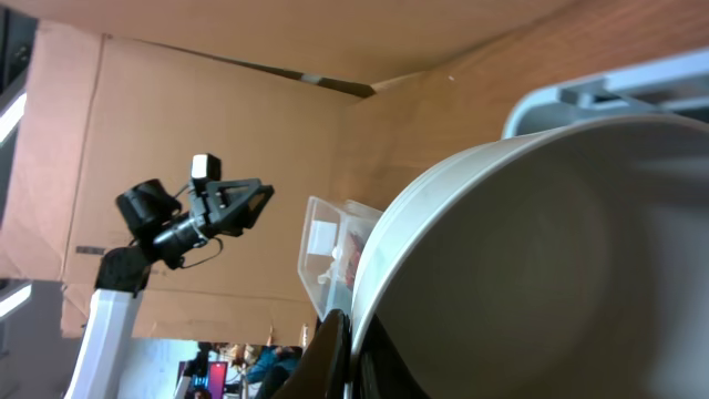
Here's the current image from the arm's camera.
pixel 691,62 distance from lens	5.6 in
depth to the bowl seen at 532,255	5.2 in
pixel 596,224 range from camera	5.0 in
